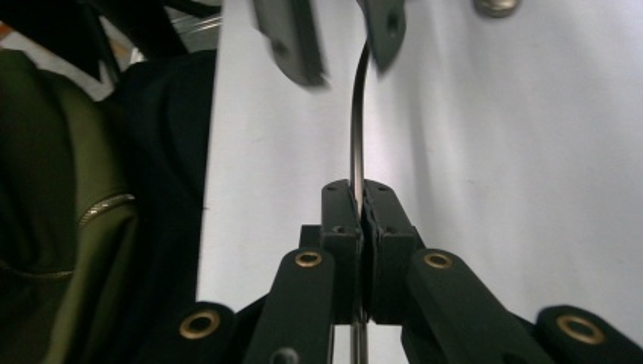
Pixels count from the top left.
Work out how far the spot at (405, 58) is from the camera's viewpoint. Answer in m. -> 0.168m.
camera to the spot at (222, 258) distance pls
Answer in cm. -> 16.1cm.
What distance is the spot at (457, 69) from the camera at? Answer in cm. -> 15.7cm.
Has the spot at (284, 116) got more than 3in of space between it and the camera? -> Yes.
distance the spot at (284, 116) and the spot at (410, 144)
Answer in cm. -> 6.9cm.
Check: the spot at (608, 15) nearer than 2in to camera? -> No.
